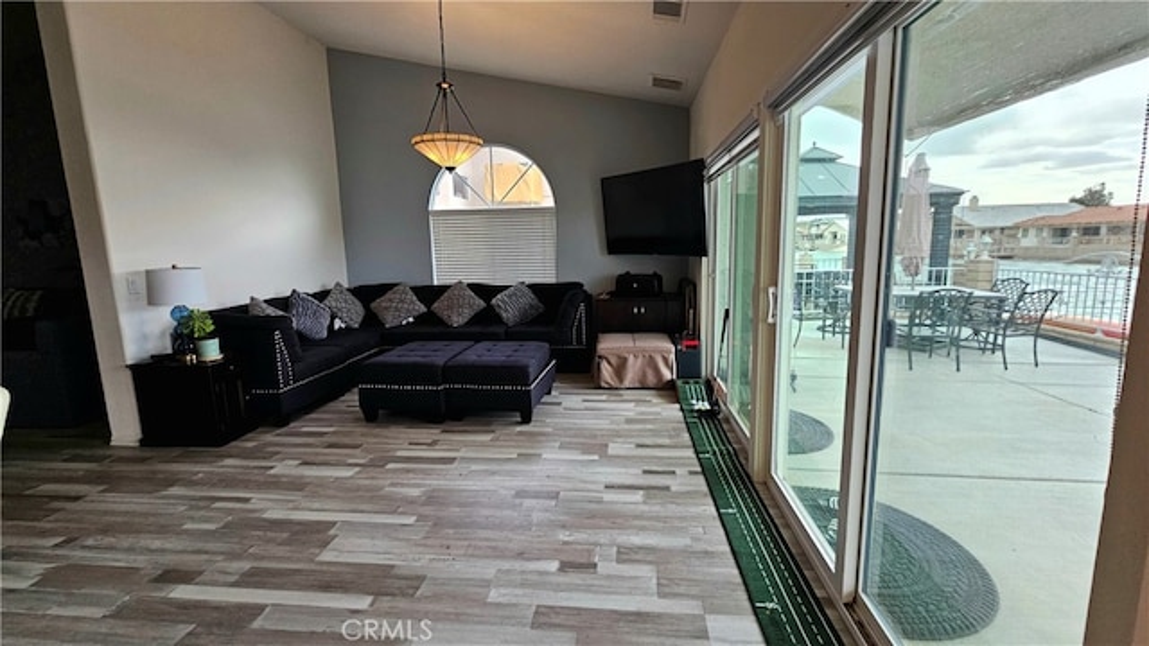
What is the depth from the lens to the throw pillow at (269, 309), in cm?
442.2
